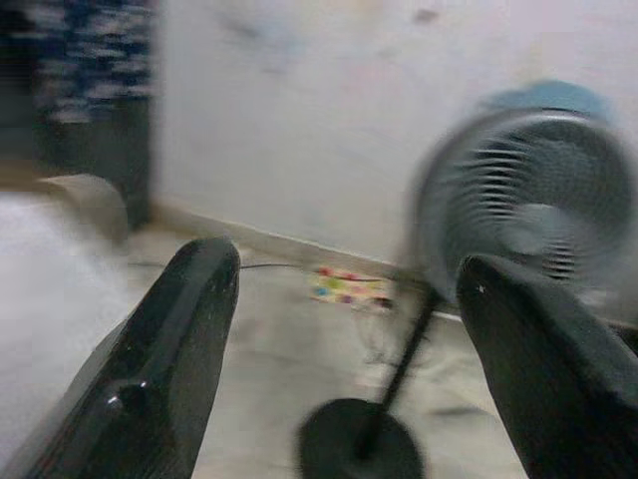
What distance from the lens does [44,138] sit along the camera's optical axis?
32.24 inches

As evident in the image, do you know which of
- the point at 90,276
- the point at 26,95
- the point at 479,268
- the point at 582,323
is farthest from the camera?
the point at 26,95

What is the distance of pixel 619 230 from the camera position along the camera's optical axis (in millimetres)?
483

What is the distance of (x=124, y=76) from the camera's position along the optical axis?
880 mm

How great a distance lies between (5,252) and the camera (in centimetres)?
18.6

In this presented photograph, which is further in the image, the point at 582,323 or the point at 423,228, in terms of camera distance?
the point at 423,228

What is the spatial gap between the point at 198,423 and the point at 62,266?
0.558ft

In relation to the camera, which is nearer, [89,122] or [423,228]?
[423,228]

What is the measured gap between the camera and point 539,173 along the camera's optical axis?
46.5cm

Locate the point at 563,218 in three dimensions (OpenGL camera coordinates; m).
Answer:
(0.286, 0.026, -0.479)

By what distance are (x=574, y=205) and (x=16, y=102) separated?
95.2 cm

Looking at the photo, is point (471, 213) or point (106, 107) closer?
point (471, 213)

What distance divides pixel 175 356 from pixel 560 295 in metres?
0.066

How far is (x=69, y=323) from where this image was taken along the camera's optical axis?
19.6 centimetres

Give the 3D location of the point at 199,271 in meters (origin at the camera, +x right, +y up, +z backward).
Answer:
(-0.023, -0.006, -0.077)

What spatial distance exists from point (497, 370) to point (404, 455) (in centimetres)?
90.7

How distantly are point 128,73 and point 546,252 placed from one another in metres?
0.897

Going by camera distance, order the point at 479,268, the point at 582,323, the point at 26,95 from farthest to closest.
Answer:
the point at 26,95 > the point at 479,268 > the point at 582,323

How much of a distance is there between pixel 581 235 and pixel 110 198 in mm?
505

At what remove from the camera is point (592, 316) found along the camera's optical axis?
0.067 m

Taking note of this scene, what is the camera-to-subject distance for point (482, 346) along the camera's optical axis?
0.298 feet

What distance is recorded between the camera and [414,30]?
107.5 cm

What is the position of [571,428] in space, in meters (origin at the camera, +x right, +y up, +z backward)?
(0.037, -0.028, -0.061)
